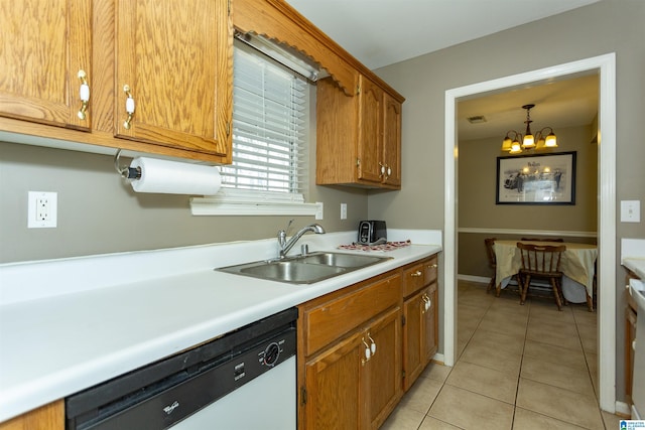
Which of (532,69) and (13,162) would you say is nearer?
(13,162)

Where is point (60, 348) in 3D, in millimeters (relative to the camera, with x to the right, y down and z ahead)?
(-508, 260, 605)

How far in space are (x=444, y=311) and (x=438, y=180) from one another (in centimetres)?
99

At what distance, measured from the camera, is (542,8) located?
75.2 inches

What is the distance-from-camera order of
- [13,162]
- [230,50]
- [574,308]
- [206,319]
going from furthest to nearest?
[574,308] → [230,50] → [13,162] → [206,319]

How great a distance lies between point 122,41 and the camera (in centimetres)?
88

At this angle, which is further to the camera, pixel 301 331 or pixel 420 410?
pixel 420 410

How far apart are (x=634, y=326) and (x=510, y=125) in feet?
11.4

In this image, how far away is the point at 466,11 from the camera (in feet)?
6.35

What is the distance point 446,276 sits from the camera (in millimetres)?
2334

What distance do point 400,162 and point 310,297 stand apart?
1.80 metres

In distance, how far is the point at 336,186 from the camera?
92.2 inches

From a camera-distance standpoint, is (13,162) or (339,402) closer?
(13,162)

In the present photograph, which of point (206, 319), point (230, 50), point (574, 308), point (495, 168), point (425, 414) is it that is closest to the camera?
point (206, 319)

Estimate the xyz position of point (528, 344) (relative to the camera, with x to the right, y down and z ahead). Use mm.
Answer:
(1751, 1105, 2648)

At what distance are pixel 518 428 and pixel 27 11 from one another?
8.24 feet

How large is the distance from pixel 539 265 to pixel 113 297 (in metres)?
4.30

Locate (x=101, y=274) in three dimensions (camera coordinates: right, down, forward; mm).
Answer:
(-763, 205, 1075)

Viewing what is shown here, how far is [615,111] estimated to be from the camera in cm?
176

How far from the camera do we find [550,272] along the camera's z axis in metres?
3.66

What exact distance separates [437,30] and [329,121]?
0.98 m

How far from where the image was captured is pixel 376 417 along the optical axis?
1484 mm

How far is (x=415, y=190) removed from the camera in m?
2.51
